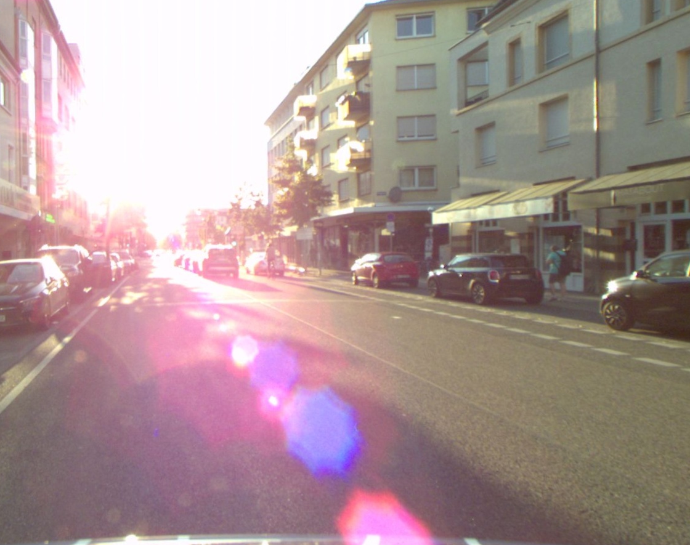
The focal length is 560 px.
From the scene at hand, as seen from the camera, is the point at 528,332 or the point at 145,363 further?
the point at 528,332

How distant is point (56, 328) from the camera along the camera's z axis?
441 inches

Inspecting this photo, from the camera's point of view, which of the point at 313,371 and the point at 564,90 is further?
the point at 564,90

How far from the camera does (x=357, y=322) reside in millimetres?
12606

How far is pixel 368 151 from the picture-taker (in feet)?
119

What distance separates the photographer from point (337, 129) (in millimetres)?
42706

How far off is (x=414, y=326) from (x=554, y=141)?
1236 centimetres

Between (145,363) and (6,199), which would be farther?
(6,199)

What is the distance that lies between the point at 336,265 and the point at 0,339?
34.2 m

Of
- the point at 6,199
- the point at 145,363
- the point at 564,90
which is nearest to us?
the point at 145,363

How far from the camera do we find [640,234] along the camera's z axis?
61.8 ft

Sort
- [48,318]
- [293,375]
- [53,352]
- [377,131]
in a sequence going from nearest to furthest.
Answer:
[293,375], [53,352], [48,318], [377,131]

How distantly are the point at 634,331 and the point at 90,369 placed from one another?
983 cm

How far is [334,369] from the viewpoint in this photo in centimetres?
774

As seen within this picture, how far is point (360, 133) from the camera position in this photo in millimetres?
36319

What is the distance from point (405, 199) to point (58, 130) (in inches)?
847

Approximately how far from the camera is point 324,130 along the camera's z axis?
45330mm

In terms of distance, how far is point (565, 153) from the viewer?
21007 mm

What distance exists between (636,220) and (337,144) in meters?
26.6

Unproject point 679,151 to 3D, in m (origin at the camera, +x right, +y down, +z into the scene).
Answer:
(8.09, -3.14, 17.29)

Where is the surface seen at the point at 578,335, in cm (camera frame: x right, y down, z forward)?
(418, 118, 1249)

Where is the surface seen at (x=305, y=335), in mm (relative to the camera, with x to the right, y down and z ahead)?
(-787, 1155, 10545)

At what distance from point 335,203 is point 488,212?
71.1 ft
